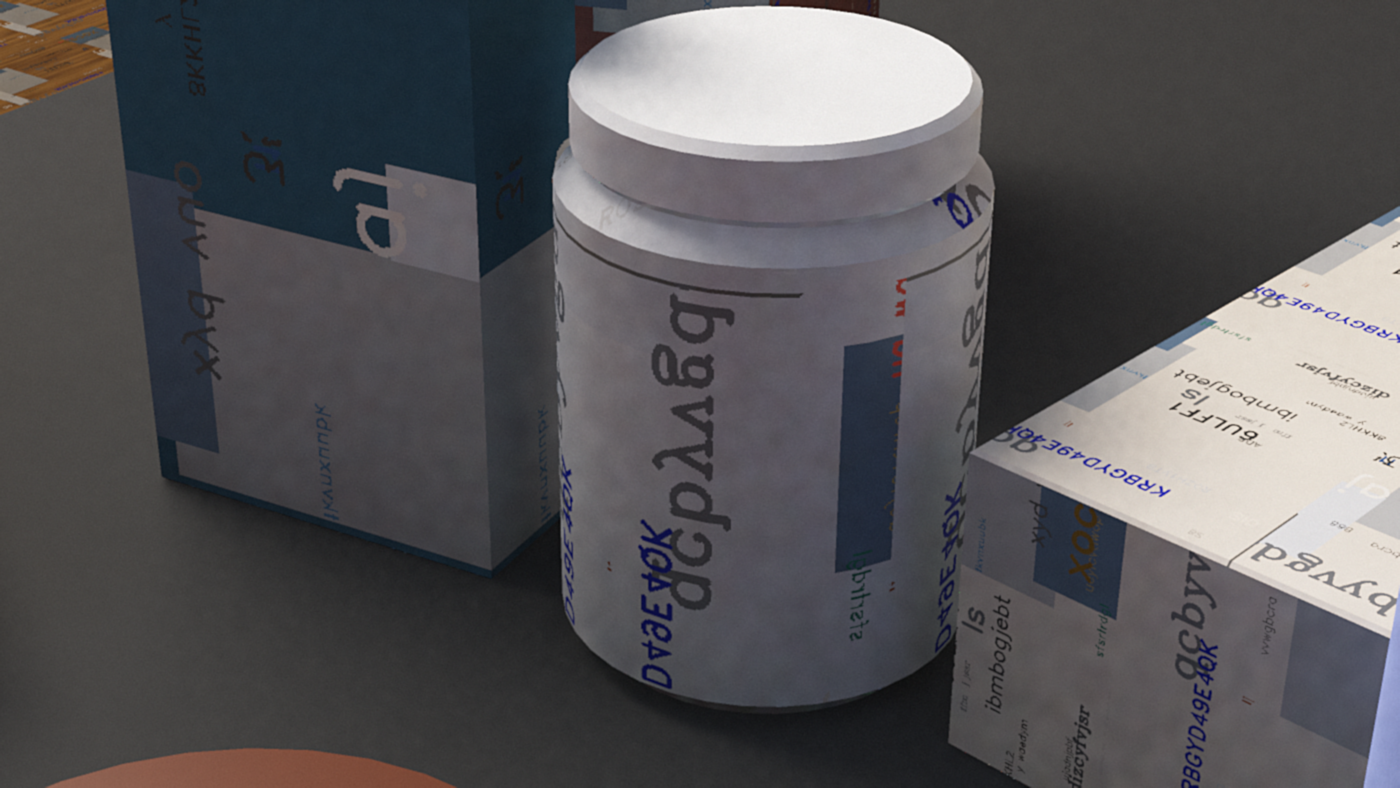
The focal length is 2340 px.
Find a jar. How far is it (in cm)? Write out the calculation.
Location: (768, 351)
Endpoints: (557, 360), (981, 360)
Span in pixels = 981 - 557 = 424 px
True span ≈ 7.8 cm
Distance from the camera = focal length × true span / span in pixels = 2340 × 7.8 / 424 = 43.0 cm
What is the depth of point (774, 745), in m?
0.434
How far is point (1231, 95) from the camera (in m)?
0.730
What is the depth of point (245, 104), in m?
0.459
